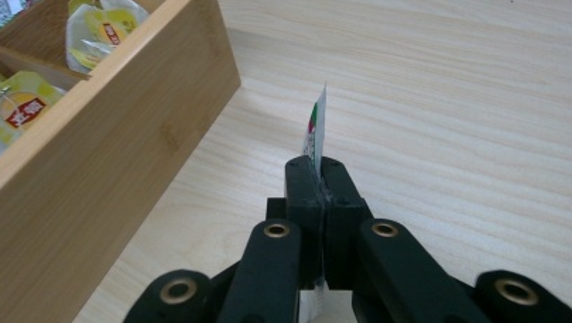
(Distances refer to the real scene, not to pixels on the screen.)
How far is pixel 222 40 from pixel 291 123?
0.214ft

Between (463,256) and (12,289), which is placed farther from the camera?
(463,256)

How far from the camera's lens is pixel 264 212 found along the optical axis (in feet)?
0.546

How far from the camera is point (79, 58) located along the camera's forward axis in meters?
0.166

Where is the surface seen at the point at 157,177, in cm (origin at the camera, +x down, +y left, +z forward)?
(0.9, 7.1, 16.9)

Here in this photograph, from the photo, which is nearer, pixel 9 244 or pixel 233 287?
pixel 233 287

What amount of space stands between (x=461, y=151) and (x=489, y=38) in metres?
0.109

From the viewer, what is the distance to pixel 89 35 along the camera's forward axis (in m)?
0.182

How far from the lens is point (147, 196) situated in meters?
0.167

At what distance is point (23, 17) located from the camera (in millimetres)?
155

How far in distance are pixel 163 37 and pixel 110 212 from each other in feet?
0.284

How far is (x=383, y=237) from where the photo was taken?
0.066 meters

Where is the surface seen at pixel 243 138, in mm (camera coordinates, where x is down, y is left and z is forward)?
(-14, 27, 194)

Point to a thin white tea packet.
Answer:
(315,130)

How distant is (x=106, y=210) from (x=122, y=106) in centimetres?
5.0

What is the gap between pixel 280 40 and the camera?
243mm

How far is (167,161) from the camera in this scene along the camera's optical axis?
0.172 m
